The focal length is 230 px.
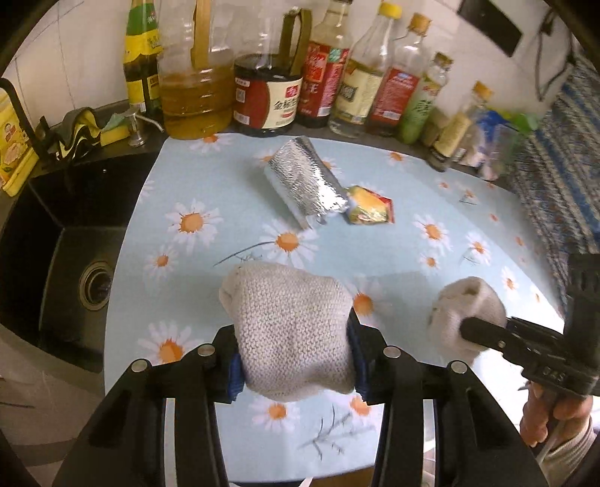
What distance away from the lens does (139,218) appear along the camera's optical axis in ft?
0.709

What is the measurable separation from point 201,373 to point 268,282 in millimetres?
45

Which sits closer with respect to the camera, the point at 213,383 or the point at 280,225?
the point at 213,383

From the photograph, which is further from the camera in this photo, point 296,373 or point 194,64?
point 194,64

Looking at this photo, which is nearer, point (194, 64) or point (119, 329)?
point (119, 329)

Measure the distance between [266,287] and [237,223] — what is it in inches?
6.31

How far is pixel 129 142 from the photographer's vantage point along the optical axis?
267 millimetres

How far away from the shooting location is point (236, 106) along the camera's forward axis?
27.8 cm

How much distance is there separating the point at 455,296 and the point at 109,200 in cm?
53.8

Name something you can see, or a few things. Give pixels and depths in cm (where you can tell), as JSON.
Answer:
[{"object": "black sink", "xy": [68, 255]}, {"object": "patterned cloth", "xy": [555, 180]}, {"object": "crumpled silver foil wrapper", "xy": [306, 180], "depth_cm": 21.2}, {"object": "daisy-print mat", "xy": [210, 180], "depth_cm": 25.9}]

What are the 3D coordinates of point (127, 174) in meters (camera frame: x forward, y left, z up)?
(0.292, 0.290, 0.127)

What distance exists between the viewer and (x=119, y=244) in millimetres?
383

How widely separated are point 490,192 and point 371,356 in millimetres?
551

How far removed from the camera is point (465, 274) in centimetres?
26.1

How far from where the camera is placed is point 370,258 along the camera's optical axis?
9.63 inches

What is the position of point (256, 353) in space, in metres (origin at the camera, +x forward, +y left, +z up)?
(0.079, 0.017, -0.038)

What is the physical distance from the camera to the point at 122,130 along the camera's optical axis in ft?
0.856

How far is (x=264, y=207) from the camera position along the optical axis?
0.829 ft
